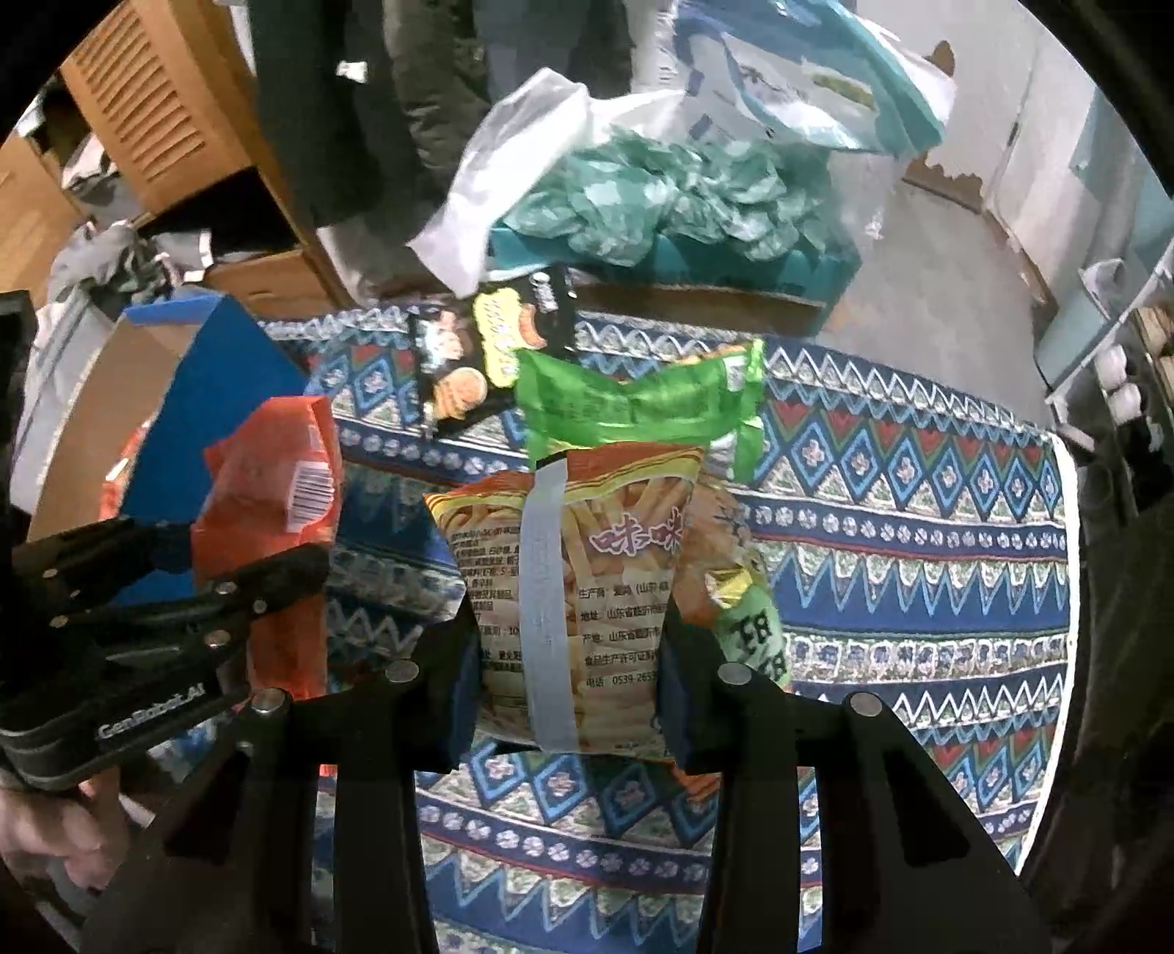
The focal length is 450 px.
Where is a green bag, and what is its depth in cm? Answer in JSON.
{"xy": [639, 404], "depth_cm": 20.7}
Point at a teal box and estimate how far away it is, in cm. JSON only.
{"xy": [734, 274], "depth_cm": 35.7}
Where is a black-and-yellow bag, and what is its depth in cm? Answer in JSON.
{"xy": [485, 353], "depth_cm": 25.6}
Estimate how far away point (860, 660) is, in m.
0.204
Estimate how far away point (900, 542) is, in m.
0.223
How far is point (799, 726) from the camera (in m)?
0.066
